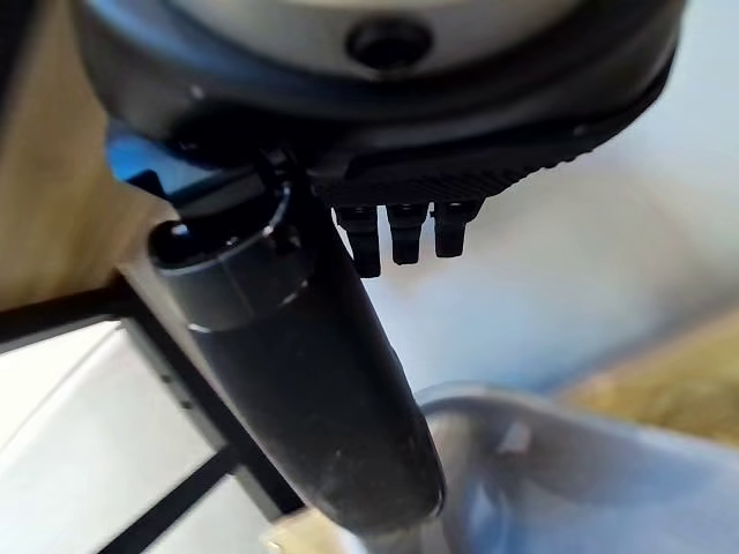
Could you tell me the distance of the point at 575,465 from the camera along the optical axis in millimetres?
151

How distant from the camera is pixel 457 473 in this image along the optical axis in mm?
167

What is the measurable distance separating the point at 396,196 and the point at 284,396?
47mm

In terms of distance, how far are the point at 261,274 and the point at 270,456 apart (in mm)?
45

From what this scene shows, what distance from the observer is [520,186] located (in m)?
0.189

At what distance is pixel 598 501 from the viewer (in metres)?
0.149

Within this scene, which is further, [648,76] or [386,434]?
[386,434]

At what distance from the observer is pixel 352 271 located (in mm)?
68

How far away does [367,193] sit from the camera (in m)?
0.072

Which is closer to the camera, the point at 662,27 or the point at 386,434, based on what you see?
the point at 662,27

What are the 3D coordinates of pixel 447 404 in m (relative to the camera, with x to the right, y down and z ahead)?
(0.039, 0.057, 0.170)

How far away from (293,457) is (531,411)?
12.6cm

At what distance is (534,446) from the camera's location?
15.6cm

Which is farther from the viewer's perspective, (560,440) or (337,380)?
(560,440)

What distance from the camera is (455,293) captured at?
0.214m

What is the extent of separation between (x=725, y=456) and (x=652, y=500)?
1.26 inches

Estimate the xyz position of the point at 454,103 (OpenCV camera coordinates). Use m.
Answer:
(0.012, -0.025, 0.047)
